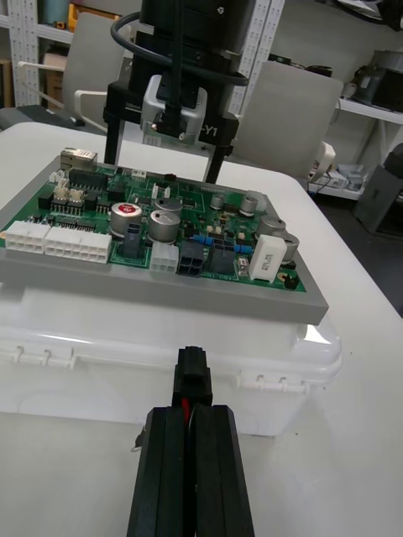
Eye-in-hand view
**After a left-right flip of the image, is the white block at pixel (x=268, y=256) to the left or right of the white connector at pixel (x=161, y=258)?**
Left

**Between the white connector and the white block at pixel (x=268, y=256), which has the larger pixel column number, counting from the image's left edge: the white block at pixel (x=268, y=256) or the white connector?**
The white block

